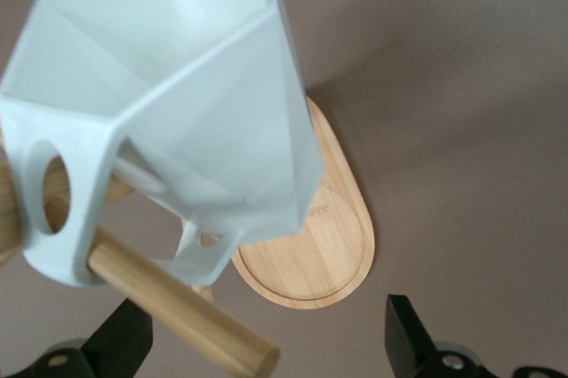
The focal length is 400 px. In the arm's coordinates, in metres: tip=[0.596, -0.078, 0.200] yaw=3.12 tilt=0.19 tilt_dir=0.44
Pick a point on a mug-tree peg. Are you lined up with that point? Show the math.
Mug-tree peg: pixel (183, 311)
Going straight down, the gripper lands at: (319, 200)
Error right in the image ≈ 0.000 m
Error up in the image ≈ 0.045 m, after correcting for the viewing angle (in raw pixels, the point is below the landing spot)
Image right, in the arm's axes = (cos(yaw), sin(yaw)) = (cos(3.12), sin(3.12)) = (-1.000, 0.022)
Image up, in the arm's axes = (-sin(yaw), cos(yaw)) = (-0.022, -1.000)
Move = error right × image right + error up × image up = 0.000 × (-1.000, 0.022) + 0.045 × (-0.022, -1.000) = (-0.001, -0.045) m
Goal = tip + move = (0.596, -0.078) + (-0.001, -0.045) = (0.595, -0.123) m
Length of the move = √((-0.001)² + (-0.045)²) = 0.045 m
Lined up (within 0.02 m)? 0.045 ≥ 0.02, so no
